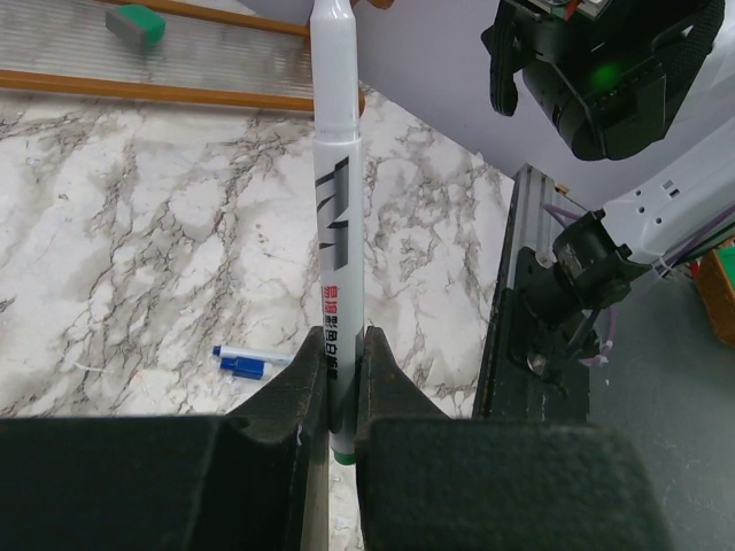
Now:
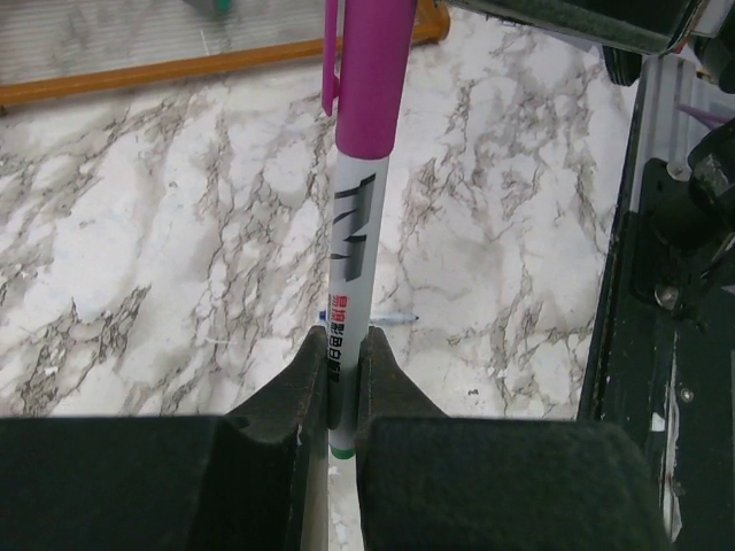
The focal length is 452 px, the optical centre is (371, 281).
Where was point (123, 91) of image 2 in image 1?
[20, 94]
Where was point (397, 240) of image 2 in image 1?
[301, 286]
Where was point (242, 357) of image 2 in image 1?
[118, 388]
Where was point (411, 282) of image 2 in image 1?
hidden
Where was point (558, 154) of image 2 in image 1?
[450, 231]
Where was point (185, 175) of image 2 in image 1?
[80, 189]
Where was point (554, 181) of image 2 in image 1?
[445, 254]
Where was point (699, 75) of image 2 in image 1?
[557, 189]
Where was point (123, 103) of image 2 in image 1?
[17, 107]
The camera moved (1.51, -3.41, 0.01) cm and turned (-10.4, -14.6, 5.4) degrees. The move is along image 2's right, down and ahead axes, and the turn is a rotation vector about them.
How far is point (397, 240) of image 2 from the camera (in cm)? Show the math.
Same point in image 1: (301, 286)
Lens distortion: small
Corrected for the turn = (301, 286) rotated by (10.4, 14.6, -5.4) degrees = (414, 204)
Parallax in y = 204 - 240 = -36 px
Pixels from centre = 204 - 281 = -77 px
Depth = (focal length · move down - pixels from centre · move ahead) / parallax = (452 · (-3.41) - (-77) · 0.01) / (-36) = (-1541.32 - (-0.77)) / (-36) = -1540.55 / (-36) = 42.8 cm
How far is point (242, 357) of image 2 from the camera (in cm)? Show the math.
Same point in image 1: (118, 388)
Lens distortion: small
Corrected for the turn = (118, 388) rotated by (10.4, 14.6, -5.4) degrees = (264, 313)
Parallax in y = 313 - 357 = -44 px
Pixels from centre = 313 - 281 = 32 px
Depth = (focal length · move down - pixels from centre · move ahead) / parallax = (452 · (-3.41) - 32 · 0.01) / (-44) = (-1541.32 - 0.32) / (-44) = -1541.64 / (-44) = 35.0 cm
